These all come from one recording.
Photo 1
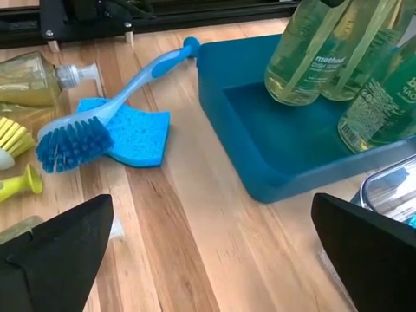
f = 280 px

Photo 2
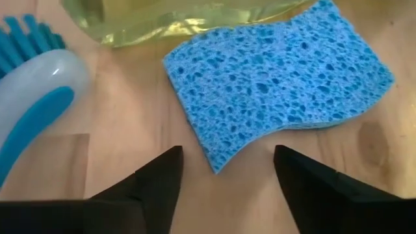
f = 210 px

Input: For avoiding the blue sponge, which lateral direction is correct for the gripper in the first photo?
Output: Right
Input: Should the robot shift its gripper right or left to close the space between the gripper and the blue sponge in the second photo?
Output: Right
